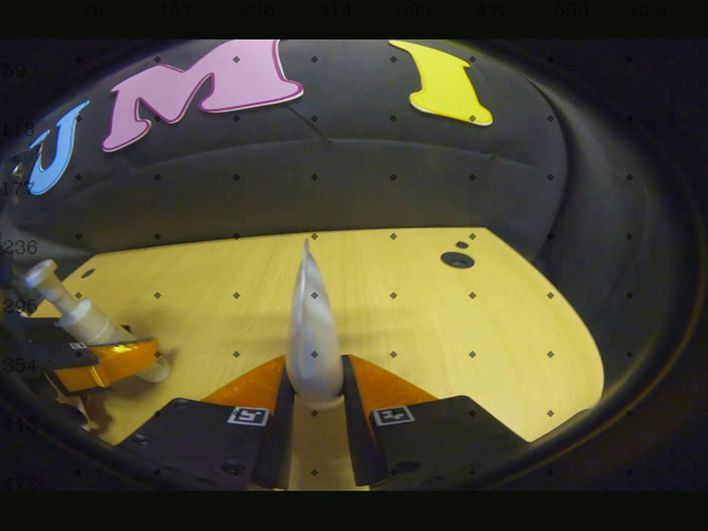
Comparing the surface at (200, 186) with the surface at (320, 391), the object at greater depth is the surface at (200, 186).
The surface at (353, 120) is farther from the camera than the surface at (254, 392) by 7.2 inches.
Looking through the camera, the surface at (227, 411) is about 2.2 inches away.
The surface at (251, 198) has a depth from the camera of 13.8 inches.
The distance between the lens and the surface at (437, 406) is 2.7 inches.
